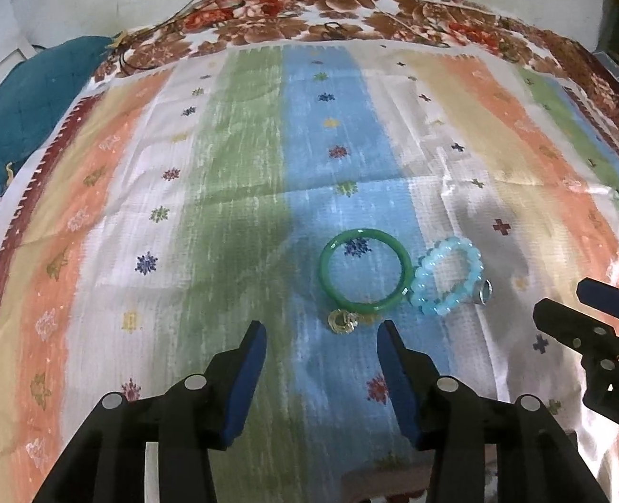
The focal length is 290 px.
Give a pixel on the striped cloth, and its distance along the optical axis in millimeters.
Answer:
[221, 191], 278 millimeters

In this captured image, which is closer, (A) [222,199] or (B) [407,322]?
(B) [407,322]

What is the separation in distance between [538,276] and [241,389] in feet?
0.876

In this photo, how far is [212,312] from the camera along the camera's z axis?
0.211 meters

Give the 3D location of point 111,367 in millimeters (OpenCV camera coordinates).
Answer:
(-161, 92, 182)

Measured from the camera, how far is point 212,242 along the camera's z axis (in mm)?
247

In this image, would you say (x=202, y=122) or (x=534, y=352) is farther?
(x=202, y=122)

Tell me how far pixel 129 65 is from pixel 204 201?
0.563 m

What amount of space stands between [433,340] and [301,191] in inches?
6.85

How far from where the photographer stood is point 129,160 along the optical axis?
0.312m

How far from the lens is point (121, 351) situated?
19.0 centimetres

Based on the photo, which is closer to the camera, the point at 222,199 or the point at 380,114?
the point at 222,199

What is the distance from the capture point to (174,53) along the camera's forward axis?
499 mm

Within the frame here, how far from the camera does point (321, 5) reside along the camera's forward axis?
1.811 ft

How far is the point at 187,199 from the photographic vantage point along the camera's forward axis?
0.900ft

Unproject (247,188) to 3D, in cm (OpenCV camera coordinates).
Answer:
(-6.1, -6.2, 27.7)

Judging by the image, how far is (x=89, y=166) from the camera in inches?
12.53

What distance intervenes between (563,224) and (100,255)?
497 millimetres
